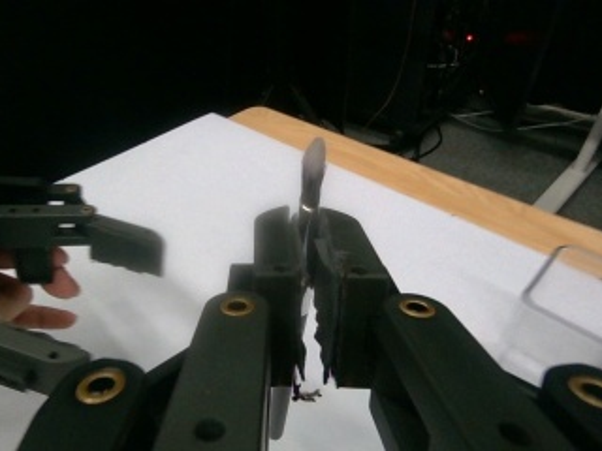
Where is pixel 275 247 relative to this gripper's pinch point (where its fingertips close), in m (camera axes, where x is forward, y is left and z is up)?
(-0.026, 0.004, 0.002)

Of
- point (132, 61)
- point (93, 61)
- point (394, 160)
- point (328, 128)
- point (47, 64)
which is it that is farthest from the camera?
point (328, 128)

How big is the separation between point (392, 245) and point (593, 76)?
188.0 cm

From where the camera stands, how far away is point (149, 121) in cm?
123.5

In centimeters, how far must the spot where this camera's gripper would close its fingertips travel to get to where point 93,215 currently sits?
13.3

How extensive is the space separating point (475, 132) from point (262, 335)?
2.04 metres

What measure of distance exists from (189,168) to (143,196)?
7.3 cm

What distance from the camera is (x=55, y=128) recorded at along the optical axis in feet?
3.26

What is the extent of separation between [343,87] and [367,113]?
18.7 centimetres

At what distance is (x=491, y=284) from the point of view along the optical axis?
1.206 feet

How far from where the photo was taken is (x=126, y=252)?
7.71 inches

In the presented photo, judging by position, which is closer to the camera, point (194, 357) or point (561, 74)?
point (194, 357)

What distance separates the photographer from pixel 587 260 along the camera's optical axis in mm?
250

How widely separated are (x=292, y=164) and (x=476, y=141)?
1.54m

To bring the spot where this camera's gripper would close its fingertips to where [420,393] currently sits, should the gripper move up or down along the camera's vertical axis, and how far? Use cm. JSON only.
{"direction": "down", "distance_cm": 1.7}

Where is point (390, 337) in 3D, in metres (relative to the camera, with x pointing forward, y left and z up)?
(0.068, -0.014, -0.018)

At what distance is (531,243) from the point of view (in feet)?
1.44

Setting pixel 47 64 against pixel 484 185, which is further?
pixel 484 185

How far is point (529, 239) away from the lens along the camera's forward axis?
0.44 metres

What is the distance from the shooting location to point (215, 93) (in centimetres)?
142.6

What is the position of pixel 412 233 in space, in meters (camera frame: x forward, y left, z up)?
(0.417, -0.110, -0.008)

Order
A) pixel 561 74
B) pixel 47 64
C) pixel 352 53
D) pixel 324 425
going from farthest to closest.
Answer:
pixel 561 74 → pixel 352 53 → pixel 47 64 → pixel 324 425

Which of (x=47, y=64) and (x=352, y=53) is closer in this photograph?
(x=47, y=64)

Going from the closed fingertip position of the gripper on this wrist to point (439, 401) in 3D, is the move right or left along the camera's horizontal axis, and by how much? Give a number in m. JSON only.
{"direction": "right", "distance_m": 0.019}

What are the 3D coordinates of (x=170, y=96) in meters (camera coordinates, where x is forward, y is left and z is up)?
(1.270, 0.418, 0.412)

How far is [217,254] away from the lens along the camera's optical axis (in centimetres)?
39.4

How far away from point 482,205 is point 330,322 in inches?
17.84
